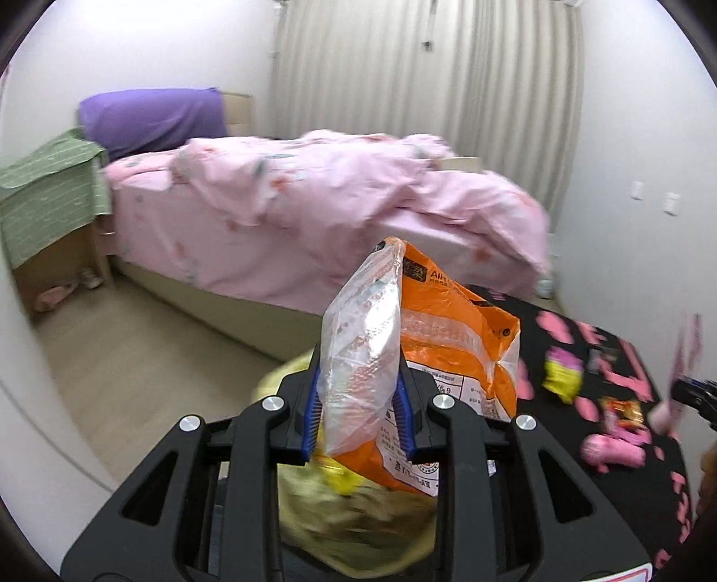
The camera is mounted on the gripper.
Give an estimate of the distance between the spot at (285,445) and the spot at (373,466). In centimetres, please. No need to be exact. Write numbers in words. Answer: Five centimetres
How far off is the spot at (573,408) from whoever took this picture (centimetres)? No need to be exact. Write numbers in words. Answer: Twenty-five centimetres
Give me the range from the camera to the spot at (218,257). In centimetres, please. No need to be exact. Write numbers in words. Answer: Seventy-five centimetres
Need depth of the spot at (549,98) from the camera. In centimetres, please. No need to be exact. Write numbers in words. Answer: One hundred thirty-nine centimetres
